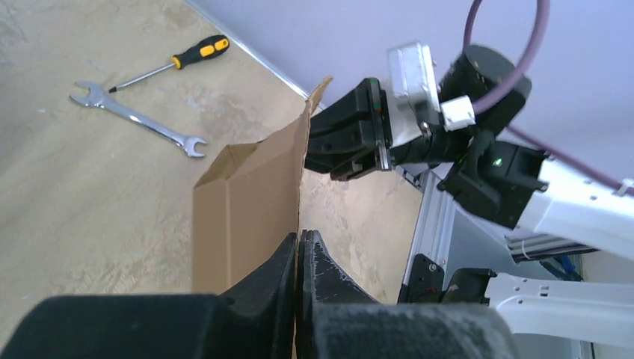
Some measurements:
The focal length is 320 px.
Between the surface at (499,22) and the surface at (401,140), the one that comes first in depth is the surface at (401,140).
The camera's distance to the surface at (411,82) comes out to 21 cm.
The image puts the surface at (457,16) at a depth of 45 cm.
The surface at (361,250) has a depth from the camera of 54 cm.
The estimated depth of the surface at (243,126) from the camera is 50 cm.
